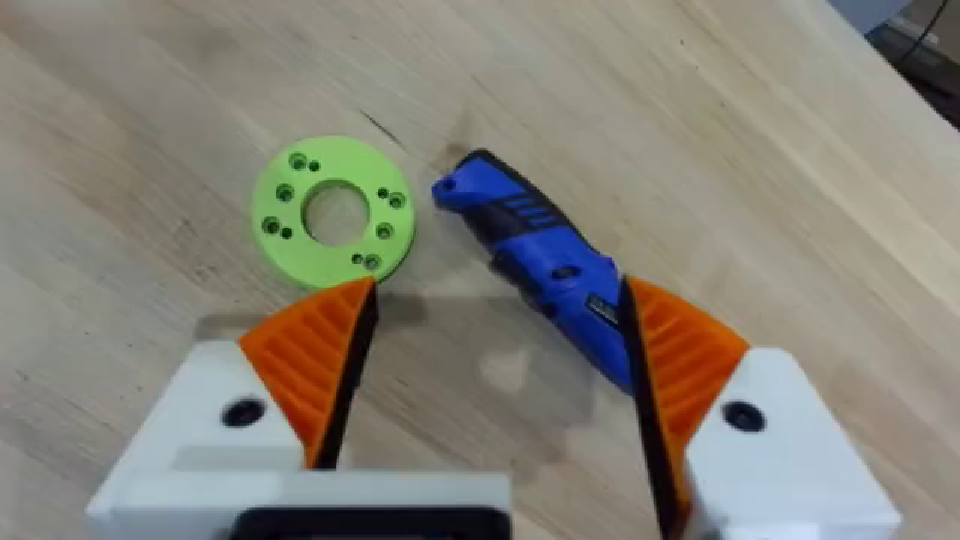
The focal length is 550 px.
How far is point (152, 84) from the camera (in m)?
0.300
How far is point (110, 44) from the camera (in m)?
0.296
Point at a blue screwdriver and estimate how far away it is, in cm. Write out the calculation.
Location: (542, 270)
Opposite edges: (525, 297), (582, 238)
Size in the image = √((582 − 525)² + (297 − 238)²) = 82 px
True size ≈ 4.7 cm
Distance from the camera = focal length × true size ÷ size in the image = 550 × 4.7 ÷ 82 = 31.5 cm
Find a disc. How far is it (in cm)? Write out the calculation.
Location: (333, 210)
Opposite edges: (254, 218), (411, 204)
Size in the image = √((411 − 254)² + (218 − 204)²) = 158 px
True size ≈ 8.5 cm
Distance from the camera = focal length × true size ÷ size in the image = 550 × 8.5 ÷ 158 = 29.6 cm
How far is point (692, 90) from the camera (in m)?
0.383
